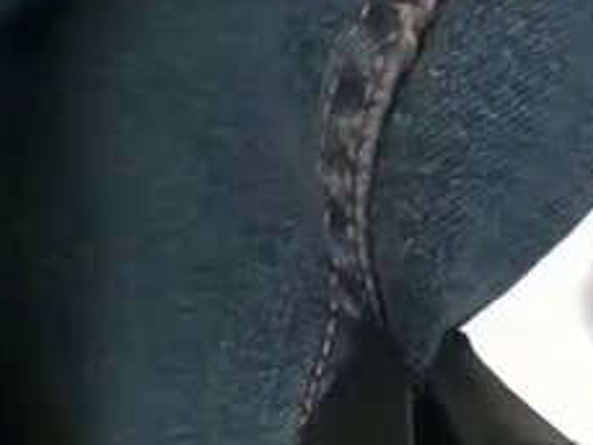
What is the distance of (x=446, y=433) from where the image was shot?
0.080 m

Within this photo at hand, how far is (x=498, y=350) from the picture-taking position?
0.196m

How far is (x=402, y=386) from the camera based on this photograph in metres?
0.087

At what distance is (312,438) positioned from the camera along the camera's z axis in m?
0.074

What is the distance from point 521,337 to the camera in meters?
0.196
